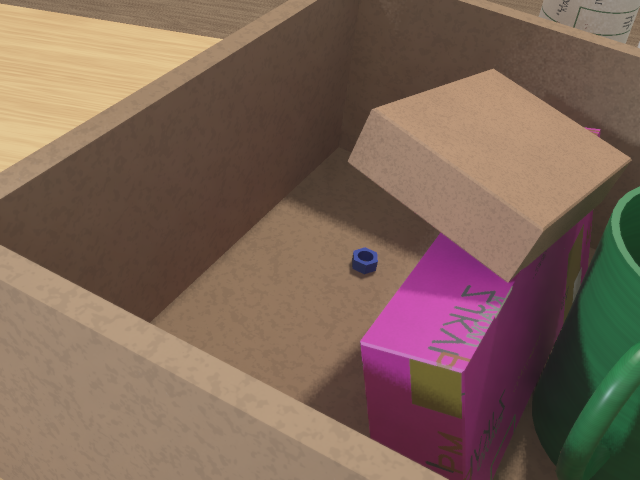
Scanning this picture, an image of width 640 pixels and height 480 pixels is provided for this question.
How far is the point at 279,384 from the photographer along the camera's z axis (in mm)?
360

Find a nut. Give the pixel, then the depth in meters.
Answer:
[368,261], 0.421 meters

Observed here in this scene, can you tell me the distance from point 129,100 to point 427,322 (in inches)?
5.65

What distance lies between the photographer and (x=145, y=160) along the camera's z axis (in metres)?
0.32

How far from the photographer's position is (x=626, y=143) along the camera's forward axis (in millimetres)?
419

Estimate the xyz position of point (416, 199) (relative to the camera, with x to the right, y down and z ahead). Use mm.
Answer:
(37, -15, 303)

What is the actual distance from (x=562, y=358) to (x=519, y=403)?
28mm

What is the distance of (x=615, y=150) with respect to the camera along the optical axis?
360mm

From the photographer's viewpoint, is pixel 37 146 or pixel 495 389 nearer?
pixel 495 389

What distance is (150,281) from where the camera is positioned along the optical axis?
1.197 feet

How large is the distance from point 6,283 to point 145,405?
0.05 m

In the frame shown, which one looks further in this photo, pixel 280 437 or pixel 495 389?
pixel 495 389

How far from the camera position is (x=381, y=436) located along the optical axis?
29.4cm

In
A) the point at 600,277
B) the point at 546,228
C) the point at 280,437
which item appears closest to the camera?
the point at 280,437

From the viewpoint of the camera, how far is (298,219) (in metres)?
0.45

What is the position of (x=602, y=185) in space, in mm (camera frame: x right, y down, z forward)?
(118, -23, 332)

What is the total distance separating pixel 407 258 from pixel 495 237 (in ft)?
0.49

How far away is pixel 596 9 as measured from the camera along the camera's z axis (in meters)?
0.44
